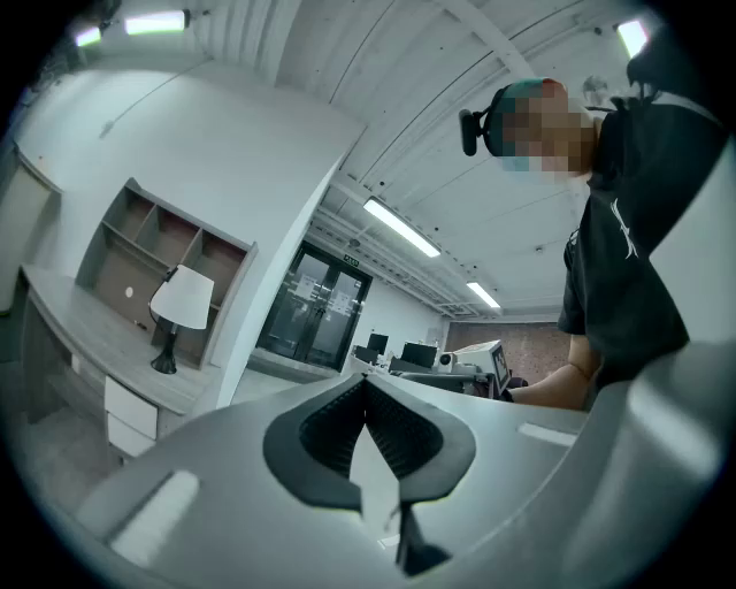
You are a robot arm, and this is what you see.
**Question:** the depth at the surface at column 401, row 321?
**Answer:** 4.31 m

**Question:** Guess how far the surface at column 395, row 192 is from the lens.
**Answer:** 1.94 m

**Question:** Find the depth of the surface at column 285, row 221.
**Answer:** 0.86 m

